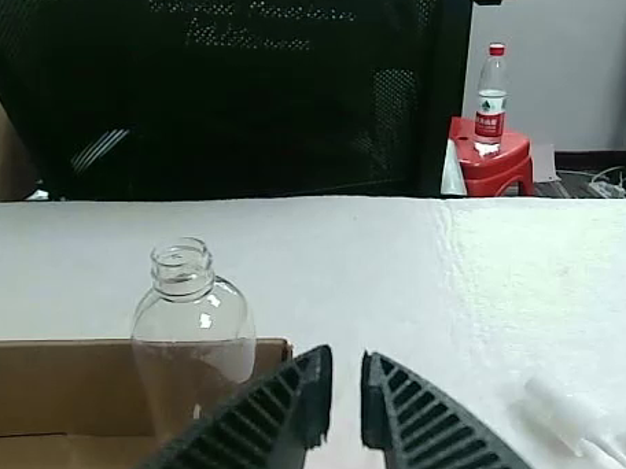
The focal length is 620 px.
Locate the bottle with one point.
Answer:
(192,336)

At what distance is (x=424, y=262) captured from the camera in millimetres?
474

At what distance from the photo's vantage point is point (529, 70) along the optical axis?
6.092ft

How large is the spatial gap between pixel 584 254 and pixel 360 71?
30.0cm

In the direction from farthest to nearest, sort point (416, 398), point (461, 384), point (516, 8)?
point (516, 8) > point (461, 384) > point (416, 398)

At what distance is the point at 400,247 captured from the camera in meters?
0.494

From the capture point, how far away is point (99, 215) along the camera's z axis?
22.15 inches

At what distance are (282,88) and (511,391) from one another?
42.7 cm

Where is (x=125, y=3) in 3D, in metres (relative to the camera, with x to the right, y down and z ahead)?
(-0.182, -0.225, 0.629)

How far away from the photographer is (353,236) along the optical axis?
0.513m

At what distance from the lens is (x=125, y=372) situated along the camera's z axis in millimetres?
306

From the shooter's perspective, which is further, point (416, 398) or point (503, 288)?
point (503, 288)

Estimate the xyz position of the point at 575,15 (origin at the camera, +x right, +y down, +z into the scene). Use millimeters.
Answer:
(752, -626, 1765)

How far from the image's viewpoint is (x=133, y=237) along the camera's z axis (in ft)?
1.731

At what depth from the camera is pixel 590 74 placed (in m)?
1.846

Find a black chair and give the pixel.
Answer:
(207, 67)

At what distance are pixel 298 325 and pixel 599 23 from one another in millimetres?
1728

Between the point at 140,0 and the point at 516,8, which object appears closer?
the point at 140,0

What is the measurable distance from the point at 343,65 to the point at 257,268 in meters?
0.275
